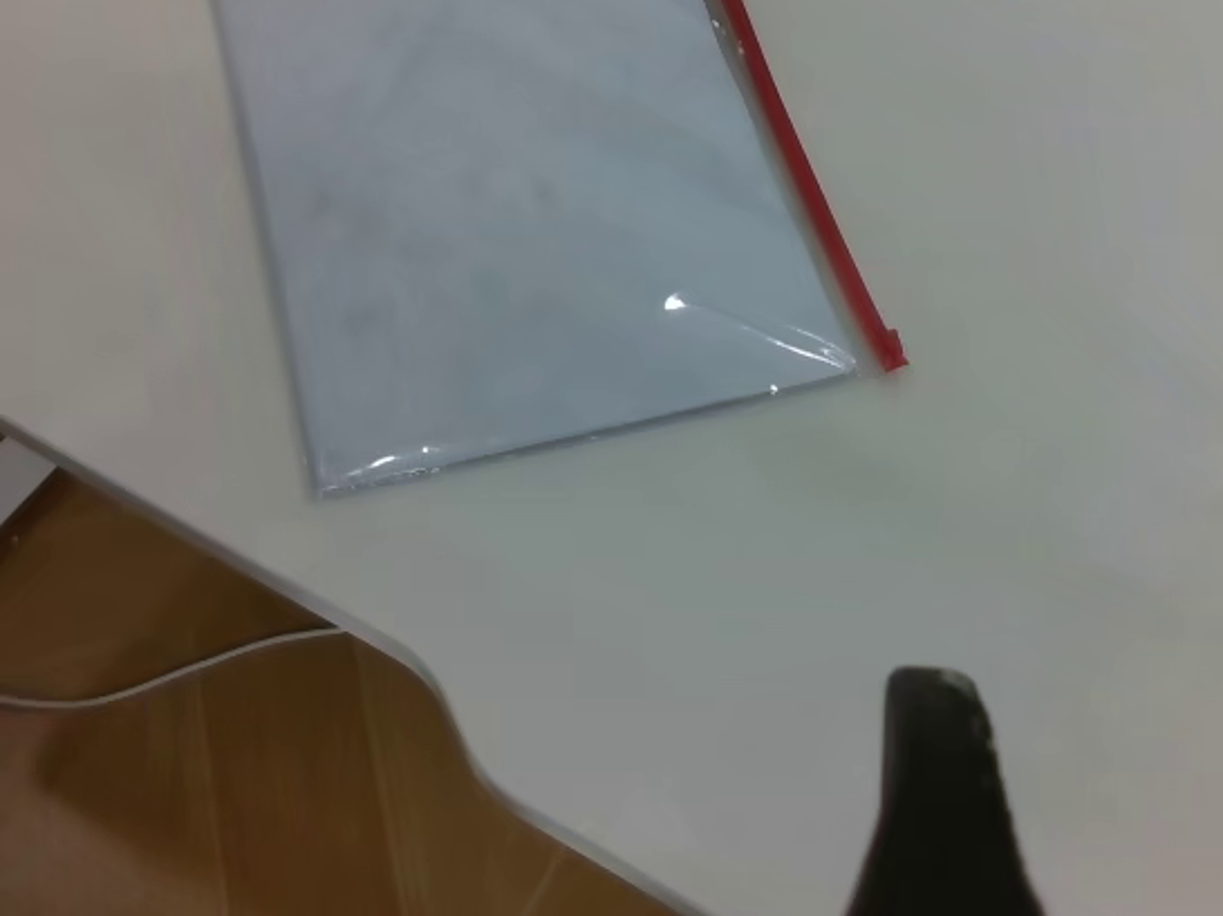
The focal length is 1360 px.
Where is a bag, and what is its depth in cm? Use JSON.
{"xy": [516, 178], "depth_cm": 58.7}
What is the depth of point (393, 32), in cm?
62.3
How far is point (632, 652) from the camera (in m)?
0.48
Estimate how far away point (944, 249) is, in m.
0.59
